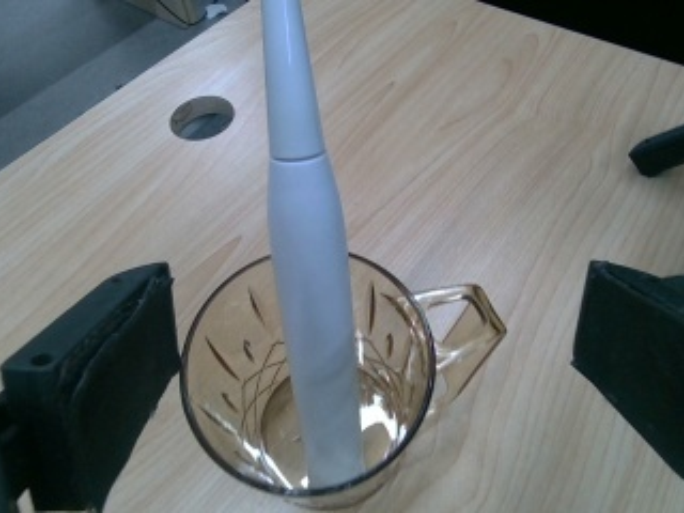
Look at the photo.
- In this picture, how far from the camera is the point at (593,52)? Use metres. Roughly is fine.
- 0.37 m, roughly.
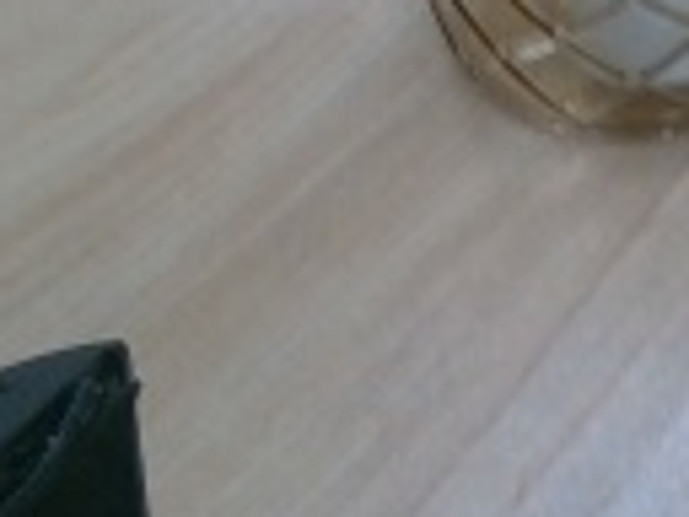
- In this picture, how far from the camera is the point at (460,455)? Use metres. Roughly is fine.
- 0.17 m, roughly.
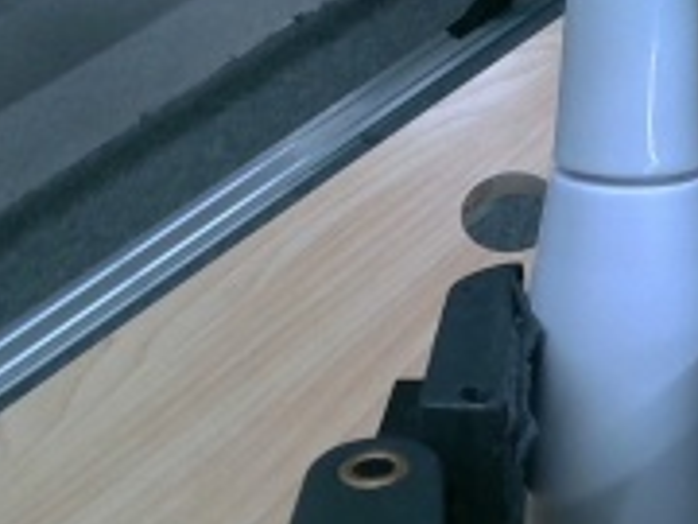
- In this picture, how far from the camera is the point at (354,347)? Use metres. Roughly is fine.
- 0.38 m, roughly.
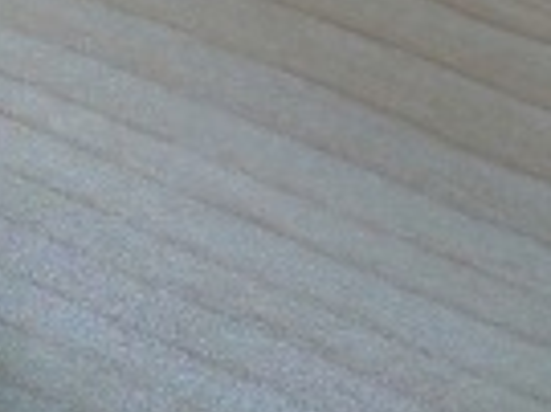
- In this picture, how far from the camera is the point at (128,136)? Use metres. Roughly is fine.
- 0.11 m, roughly.
